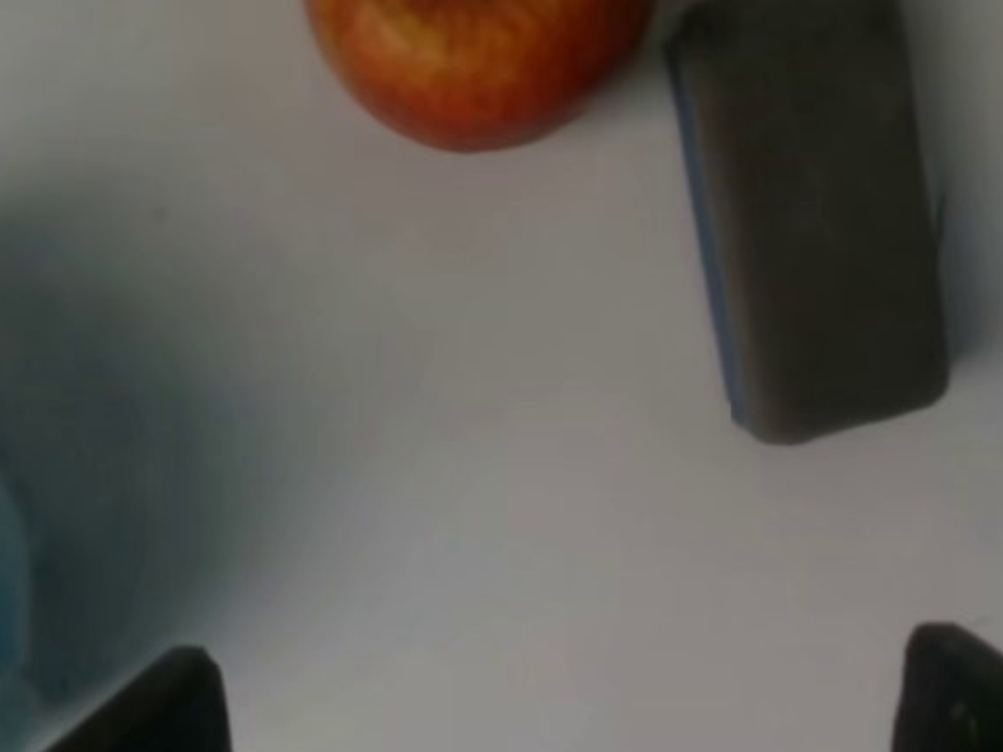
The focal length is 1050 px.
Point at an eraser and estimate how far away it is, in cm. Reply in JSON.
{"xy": [813, 213], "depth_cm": 25.6}
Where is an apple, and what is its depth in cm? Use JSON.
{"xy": [473, 56], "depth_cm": 20.8}
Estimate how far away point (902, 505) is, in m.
0.288
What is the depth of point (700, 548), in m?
0.283
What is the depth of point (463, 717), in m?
0.280
